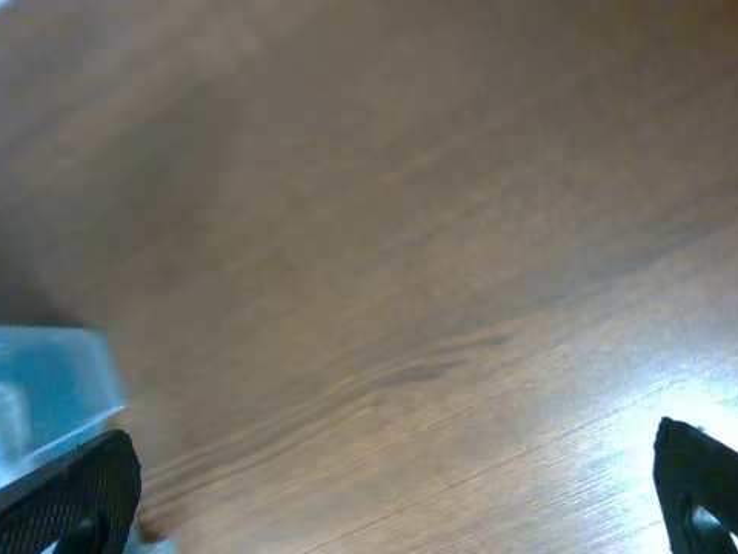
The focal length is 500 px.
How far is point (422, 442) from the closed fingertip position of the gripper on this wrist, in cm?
26.6

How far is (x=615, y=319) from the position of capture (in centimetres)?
33.1

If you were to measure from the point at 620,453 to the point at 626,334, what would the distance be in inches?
3.10

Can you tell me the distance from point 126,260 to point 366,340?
193 mm

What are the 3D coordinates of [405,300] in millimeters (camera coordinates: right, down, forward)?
(26, 17, 350)

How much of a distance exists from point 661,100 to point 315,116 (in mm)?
238

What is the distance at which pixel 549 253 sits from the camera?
1.109ft

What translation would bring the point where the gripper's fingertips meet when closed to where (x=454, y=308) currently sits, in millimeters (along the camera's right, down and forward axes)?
(58, -13, 251)

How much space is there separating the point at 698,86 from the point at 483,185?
0.511ft

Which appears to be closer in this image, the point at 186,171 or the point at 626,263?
the point at 626,263

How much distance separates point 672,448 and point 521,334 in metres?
0.257

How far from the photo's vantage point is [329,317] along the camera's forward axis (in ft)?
1.172

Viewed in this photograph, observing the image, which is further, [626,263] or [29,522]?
[626,263]

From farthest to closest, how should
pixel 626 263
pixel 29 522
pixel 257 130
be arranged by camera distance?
pixel 257 130 → pixel 626 263 → pixel 29 522

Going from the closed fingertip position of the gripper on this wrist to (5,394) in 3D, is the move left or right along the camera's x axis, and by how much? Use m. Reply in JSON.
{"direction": "left", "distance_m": 0.199}

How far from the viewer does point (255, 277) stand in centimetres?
36.5

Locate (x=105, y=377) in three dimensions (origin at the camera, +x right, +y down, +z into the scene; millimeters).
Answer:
(-196, 75, 372)

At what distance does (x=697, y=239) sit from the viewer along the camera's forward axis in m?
0.325

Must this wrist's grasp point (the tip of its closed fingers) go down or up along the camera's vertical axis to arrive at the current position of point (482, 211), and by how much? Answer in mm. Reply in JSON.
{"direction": "up", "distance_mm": 80}

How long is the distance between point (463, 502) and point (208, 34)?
38.8 cm

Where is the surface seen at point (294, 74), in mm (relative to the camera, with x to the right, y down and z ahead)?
(-55, -149, 366)

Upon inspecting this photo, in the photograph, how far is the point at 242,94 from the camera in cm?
37.1

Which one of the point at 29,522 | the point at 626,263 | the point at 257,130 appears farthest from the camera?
the point at 257,130

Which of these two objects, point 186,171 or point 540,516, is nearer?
point 540,516

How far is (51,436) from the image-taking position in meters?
0.304

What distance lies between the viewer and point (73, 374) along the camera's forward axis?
13.91 inches

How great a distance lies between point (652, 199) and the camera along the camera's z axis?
330 millimetres
